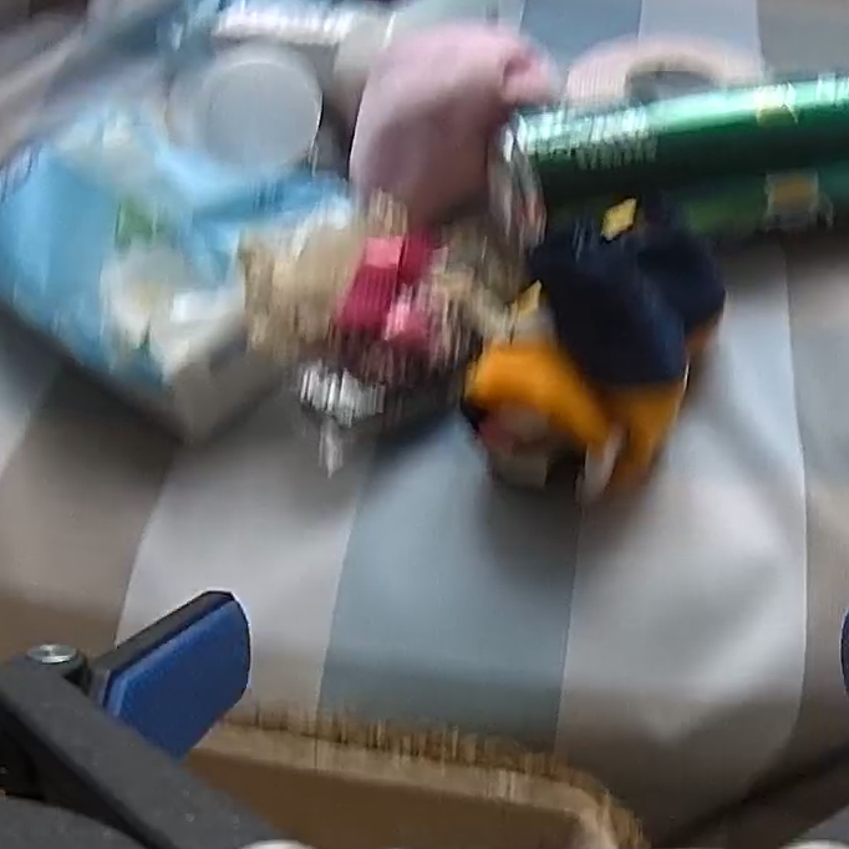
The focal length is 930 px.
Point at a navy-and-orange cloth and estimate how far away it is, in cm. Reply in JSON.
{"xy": [568, 403], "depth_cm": 22.7}
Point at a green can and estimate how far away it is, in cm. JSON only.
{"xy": [803, 151], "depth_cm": 30.2}
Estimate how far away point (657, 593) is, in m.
0.24
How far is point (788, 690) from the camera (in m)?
0.22
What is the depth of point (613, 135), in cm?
29.0
